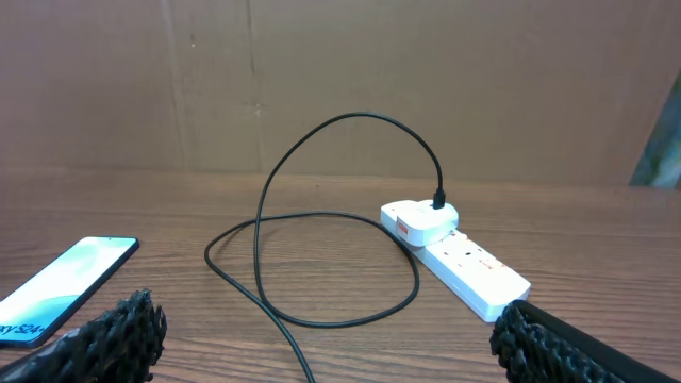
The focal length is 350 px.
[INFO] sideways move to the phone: left by 28.7 cm
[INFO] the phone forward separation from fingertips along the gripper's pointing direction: 17.5 cm
